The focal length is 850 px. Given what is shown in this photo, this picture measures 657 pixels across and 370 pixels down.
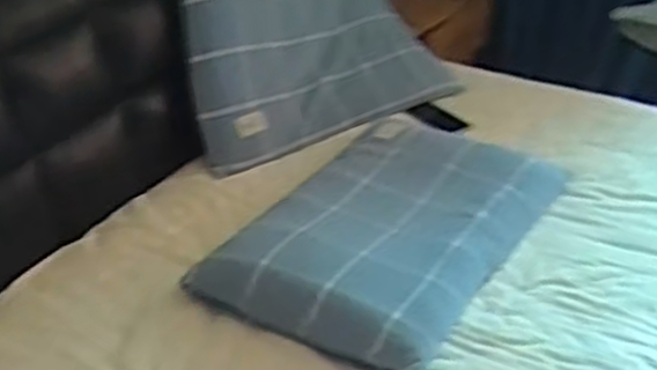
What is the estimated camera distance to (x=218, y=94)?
1.71 meters

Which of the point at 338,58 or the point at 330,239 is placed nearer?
the point at 330,239

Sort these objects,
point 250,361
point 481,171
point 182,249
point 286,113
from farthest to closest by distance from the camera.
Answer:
point 286,113
point 481,171
point 182,249
point 250,361

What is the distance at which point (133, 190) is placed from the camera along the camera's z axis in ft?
5.28

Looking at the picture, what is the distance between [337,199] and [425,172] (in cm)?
18.0

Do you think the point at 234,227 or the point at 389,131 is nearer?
the point at 234,227

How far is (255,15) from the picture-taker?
68.24 inches

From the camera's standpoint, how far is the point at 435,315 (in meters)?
1.27

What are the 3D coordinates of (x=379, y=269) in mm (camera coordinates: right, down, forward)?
(79, 132, 1315)

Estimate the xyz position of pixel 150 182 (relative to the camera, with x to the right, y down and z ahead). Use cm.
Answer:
(-34.6, -0.6, 163.5)

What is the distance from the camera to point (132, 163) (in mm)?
1611

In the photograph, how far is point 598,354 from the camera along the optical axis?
1275 mm

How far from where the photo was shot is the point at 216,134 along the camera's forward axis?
5.594 ft

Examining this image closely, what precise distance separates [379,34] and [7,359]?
3.689 ft

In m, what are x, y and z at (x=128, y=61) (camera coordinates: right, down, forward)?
(-0.380, -0.234, 1.609)

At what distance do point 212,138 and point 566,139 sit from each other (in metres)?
0.73

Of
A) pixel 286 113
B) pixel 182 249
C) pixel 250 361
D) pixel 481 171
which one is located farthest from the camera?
pixel 286 113

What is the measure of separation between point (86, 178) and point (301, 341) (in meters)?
0.54

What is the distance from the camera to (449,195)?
1532mm

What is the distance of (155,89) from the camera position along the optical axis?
164.7 cm

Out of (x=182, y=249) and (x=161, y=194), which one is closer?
(x=182, y=249)

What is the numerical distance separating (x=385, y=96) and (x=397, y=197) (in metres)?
0.45

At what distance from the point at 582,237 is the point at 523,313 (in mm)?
234
